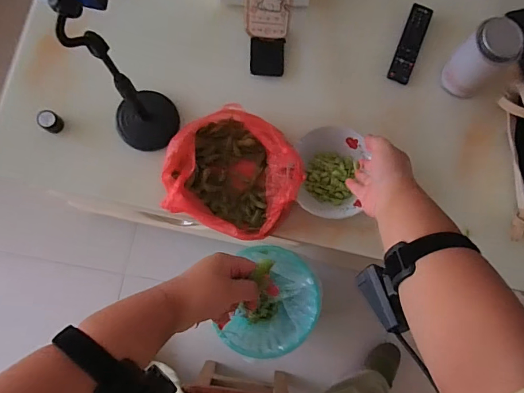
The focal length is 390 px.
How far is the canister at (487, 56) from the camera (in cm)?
73.7
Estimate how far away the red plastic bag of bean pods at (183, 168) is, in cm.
69.6
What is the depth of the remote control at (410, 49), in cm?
79.9
